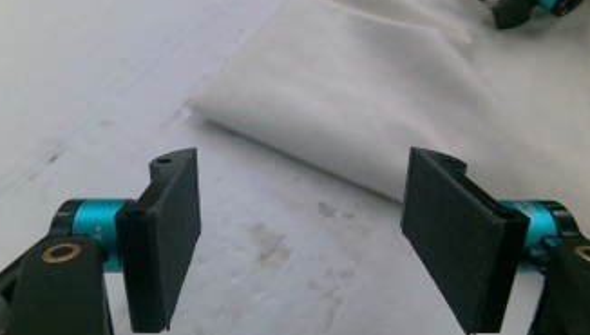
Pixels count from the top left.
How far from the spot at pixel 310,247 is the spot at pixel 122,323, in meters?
My estimate is 0.079 meters.
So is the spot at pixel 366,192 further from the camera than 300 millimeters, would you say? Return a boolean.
false
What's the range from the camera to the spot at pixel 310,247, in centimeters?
I'd say 16.5 centimeters.
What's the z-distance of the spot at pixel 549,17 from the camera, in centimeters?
Approximately 23.7 centimeters.
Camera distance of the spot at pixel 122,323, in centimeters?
It's about 14.2 centimeters away.
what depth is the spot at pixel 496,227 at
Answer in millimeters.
Somewhere near 75 millimeters.
